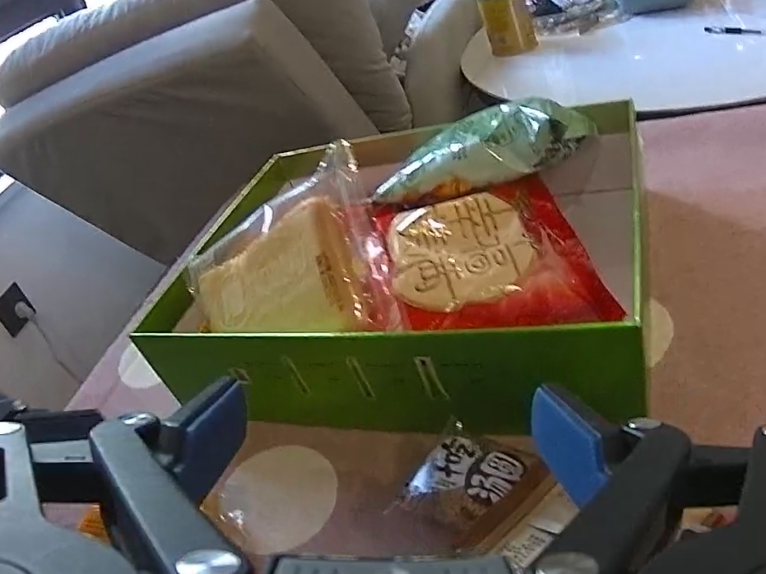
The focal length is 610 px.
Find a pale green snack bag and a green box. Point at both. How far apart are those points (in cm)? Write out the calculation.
Pale green snack bag: pixel (499, 144), depth ≈ 33.9 cm
Green box: pixel (398, 381), depth ≈ 27.4 cm
Difference in the image plane ≈ 13.2 cm
Depth difference = 33.9 - 27.4 = 6.5 cm
Straight-line distance = √(difference in the image plane² + depth difference²) = √(13.2² + 6.5²) = 14.7 cm
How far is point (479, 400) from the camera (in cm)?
26.5
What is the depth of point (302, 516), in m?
0.276
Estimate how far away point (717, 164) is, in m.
0.384
